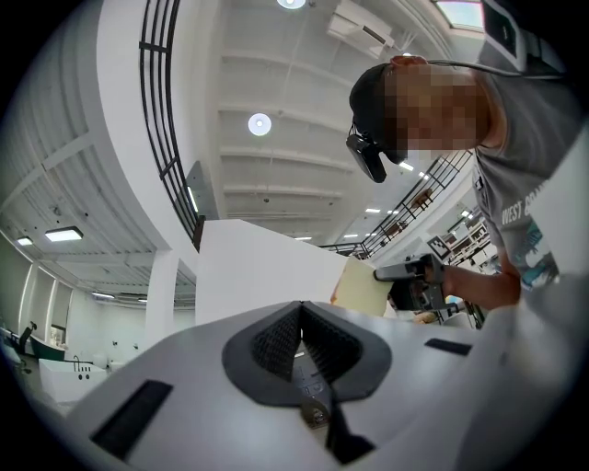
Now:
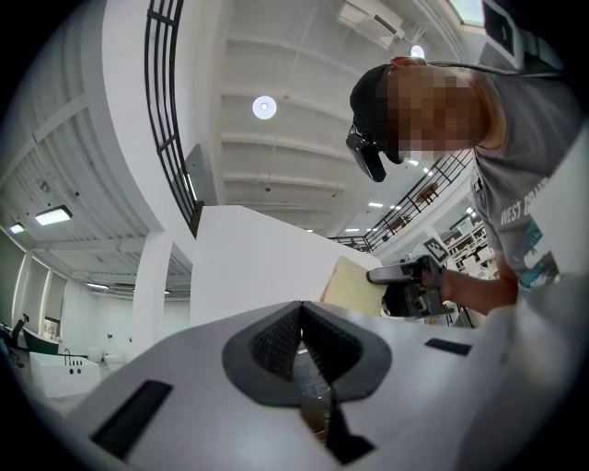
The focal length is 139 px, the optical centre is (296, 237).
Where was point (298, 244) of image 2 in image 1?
[294, 255]
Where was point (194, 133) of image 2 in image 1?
[194, 150]
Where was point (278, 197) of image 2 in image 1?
[277, 207]
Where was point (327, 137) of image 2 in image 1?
[322, 148]
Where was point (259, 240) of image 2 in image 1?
[258, 253]
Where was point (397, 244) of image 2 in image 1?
[393, 249]
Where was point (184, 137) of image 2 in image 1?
[184, 156]
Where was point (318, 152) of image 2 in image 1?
[314, 162]
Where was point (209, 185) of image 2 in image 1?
[209, 198]
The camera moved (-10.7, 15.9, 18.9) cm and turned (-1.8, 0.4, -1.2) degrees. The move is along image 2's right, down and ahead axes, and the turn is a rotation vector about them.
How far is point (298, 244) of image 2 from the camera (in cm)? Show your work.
Same point in image 1: (294, 255)
Lens distortion: small
Without the rotation = (294, 255) rotated by (1.8, -0.4, 1.2) degrees = (293, 251)
Shift in y = 251 - 244 = 7 px, too small to triangulate
Depth ≈ 273.9 cm
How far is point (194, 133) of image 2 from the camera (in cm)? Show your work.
Same point in image 1: (194, 150)
Lens distortion: too large to triangulate
Depth ≈ 219.0 cm
